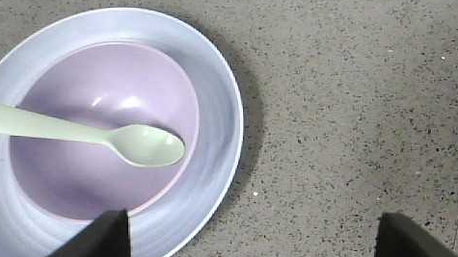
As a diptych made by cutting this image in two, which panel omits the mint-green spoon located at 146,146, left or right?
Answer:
Right.
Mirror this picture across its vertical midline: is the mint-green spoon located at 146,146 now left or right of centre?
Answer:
Right.
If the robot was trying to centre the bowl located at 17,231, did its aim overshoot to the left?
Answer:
No.
